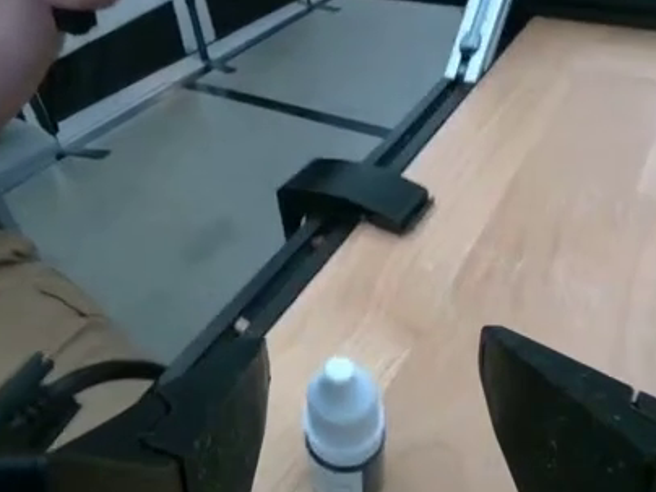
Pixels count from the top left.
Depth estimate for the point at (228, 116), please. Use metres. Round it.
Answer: 1.93m
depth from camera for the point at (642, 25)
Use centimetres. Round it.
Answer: 32cm
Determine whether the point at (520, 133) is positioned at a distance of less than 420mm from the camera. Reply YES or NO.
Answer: YES
